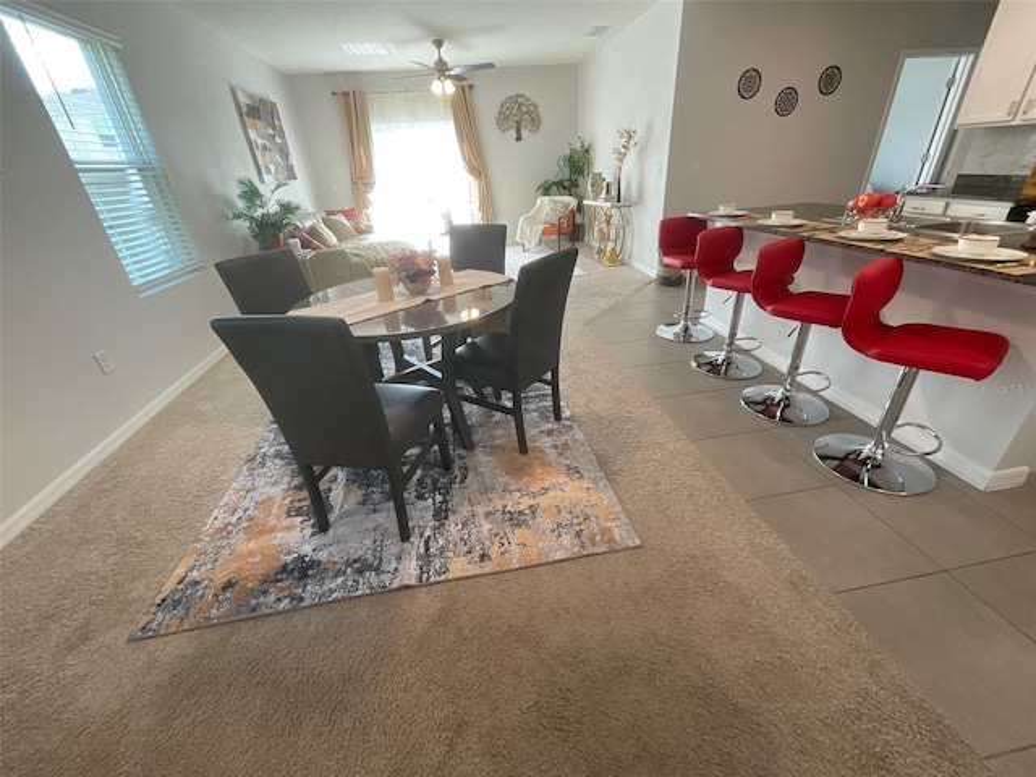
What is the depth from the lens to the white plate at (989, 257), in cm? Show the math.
Edge pixels: (932, 251), (1027, 256)
Real size across the view ~ 32.1 cm
Apparent size = sqrt((1027 - 932)**2 + (256 - 251)**2) = 95 px
Focal length ~ 410 px
Depth = focal length * real size / apparent size = 410 * 32.1 / 95 = 138.5 cm
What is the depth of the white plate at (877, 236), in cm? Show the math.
Edge pixels: (838, 235), (908, 235)
Real size across the view ~ 30.0 cm
Apparent size = 908 - 838 = 70 px
Depth = focal length * real size / apparent size = 410 * 30.0 / 70 = 175.7 cm
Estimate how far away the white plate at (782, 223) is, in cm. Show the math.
Edge pixels: (756, 222), (808, 222)
Real size across the view ~ 27.7 cm
Apparent size = 808 - 756 = 52 px
Depth = focal length * real size / apparent size = 410 * 27.7 / 52 = 218.4 cm
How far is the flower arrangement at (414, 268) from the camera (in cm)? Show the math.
Edge pixels: (393, 266), (434, 266)
Real size across the view ~ 19.6 cm
Apparent size = 434 - 393 = 41 px
Depth = focal length * real size / apparent size = 410 * 19.6 / 41 = 196.0 cm
